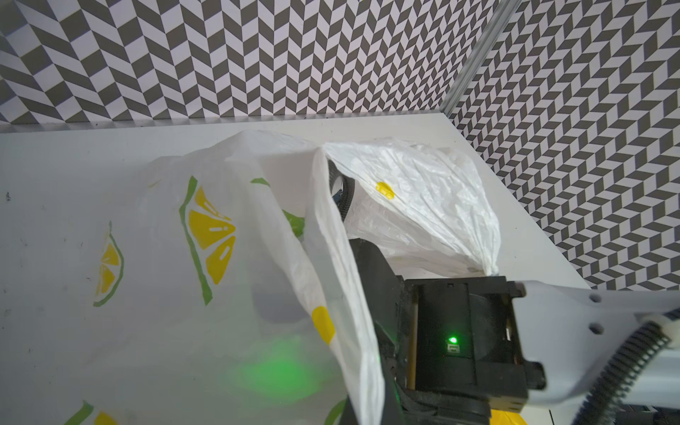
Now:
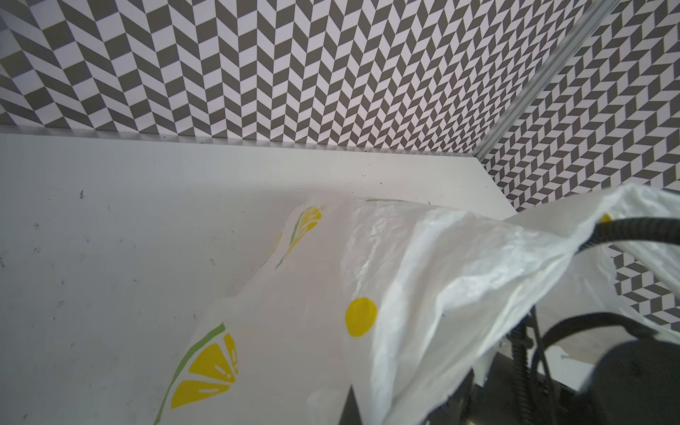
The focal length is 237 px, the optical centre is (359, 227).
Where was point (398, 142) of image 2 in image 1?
[361, 105]
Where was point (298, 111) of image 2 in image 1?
[244, 79]
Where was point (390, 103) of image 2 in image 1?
[345, 61]
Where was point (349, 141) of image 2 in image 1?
[307, 109]
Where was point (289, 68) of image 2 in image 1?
[223, 28]
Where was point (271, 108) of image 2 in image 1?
[213, 79]
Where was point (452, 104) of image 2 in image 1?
[411, 57]
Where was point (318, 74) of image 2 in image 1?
[258, 34]
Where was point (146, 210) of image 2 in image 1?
[84, 206]
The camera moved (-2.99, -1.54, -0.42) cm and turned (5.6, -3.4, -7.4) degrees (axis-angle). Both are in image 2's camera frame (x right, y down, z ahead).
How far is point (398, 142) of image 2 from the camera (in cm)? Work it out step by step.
In image 1: (361, 105)
Lens distortion: small, but non-square pixels can throw off triangulation
Depth by eye ≈ 62.7 cm
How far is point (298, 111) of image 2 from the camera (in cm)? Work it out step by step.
In image 1: (244, 79)
Lens distortion: small, but non-square pixels can throw off triangulation
Depth by eye ≈ 45.3 cm
